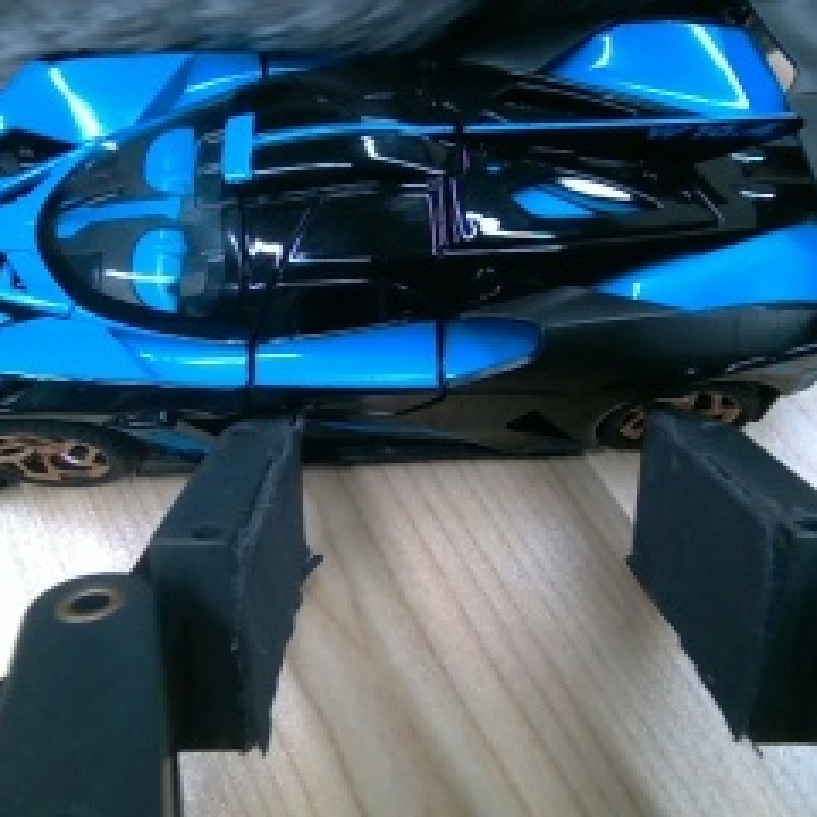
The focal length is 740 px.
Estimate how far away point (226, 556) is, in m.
0.063
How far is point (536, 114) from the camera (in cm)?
8.7
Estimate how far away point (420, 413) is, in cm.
9.1
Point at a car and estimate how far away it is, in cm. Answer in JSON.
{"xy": [461, 246], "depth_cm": 8.2}
